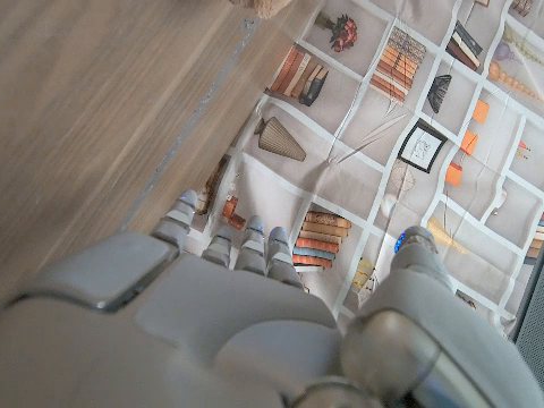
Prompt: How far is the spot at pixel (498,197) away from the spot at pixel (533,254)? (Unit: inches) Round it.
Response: My estimate is 7 in.

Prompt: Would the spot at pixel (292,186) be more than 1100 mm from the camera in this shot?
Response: no

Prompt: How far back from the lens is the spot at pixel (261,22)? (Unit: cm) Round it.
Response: The camera is 35 cm from the spot at pixel (261,22).

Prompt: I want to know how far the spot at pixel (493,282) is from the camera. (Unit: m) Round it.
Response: 0.66 m or so.

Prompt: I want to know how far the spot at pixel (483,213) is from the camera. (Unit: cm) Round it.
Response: Depth: 66 cm.

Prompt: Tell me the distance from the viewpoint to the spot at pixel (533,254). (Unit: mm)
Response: Estimated at 674 mm.

